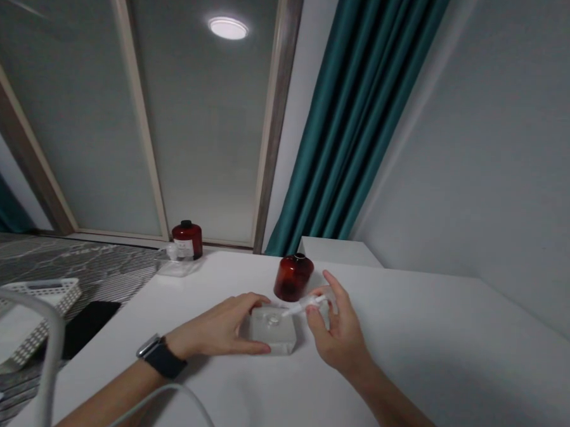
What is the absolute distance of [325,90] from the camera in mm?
900

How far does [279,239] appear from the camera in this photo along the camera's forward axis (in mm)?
1434

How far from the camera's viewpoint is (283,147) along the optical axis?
1158 millimetres

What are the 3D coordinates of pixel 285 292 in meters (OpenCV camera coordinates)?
(-0.002, 0.235, 0.446)

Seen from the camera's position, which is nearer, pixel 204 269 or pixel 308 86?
pixel 204 269

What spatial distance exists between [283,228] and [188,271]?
0.92m

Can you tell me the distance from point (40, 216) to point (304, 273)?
8.566ft

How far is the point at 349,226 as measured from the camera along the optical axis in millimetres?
1365

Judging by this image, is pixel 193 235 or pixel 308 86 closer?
pixel 193 235

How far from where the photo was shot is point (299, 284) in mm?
437

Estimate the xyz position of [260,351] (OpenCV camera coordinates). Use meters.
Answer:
(-0.036, 0.260, 0.278)

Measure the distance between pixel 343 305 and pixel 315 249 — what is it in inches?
38.55

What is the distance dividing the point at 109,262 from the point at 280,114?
3.983ft

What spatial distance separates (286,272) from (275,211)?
3.182 ft

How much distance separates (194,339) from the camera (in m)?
0.27

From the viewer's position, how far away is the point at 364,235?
1433 millimetres

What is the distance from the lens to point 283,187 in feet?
4.10

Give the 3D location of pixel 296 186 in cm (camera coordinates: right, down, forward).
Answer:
(6.4, -21.3, 119.2)

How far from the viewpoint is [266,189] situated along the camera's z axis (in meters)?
1.33

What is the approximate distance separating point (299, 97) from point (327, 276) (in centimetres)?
115.6
